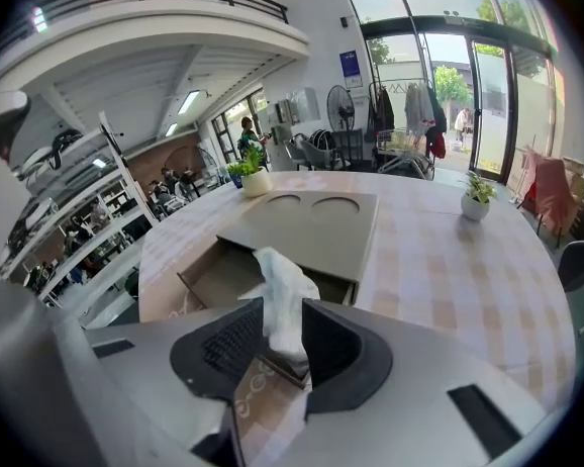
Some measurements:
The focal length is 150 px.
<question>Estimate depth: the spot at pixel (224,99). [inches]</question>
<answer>110.9 inches.</answer>
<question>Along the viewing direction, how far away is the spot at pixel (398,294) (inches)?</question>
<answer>6.3 inches.</answer>
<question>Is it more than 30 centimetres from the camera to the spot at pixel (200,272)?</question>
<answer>No.</answer>
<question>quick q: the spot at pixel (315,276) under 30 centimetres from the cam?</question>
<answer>Yes.</answer>
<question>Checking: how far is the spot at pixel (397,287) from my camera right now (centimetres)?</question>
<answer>16.7 centimetres.</answer>
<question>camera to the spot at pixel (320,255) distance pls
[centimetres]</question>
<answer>17.1 centimetres.</answer>
